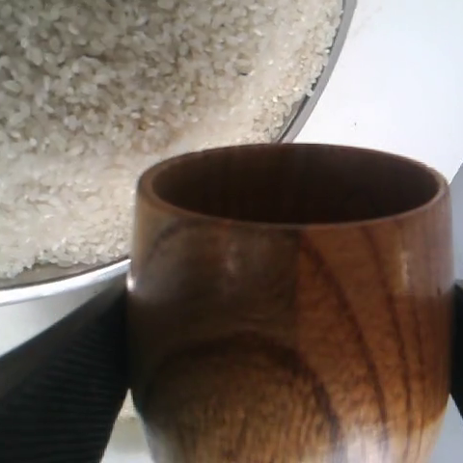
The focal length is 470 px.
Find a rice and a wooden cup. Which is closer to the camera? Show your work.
Rice: at (95, 89), depth ≈ 14.7 cm
Wooden cup: at (289, 280), depth ≈ 7.6 cm
Compare the depths: 7.6 < 14.7
Closer to the camera: wooden cup
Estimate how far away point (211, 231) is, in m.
0.078
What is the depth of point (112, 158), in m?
0.166
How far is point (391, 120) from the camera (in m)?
0.336
